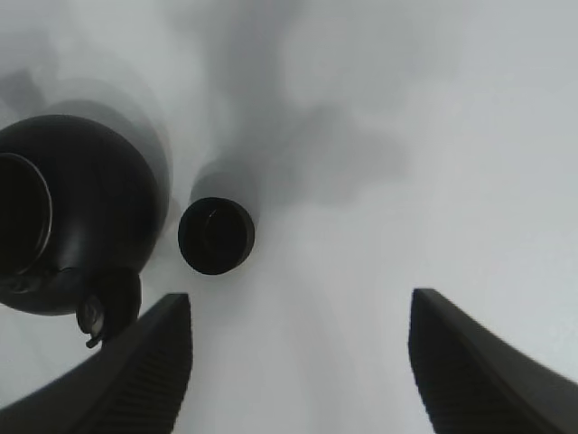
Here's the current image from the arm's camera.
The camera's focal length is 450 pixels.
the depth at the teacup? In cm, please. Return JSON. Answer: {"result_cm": 31.1}
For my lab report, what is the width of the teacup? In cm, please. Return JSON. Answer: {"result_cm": 5.0}
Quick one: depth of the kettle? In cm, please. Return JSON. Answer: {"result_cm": 26.2}
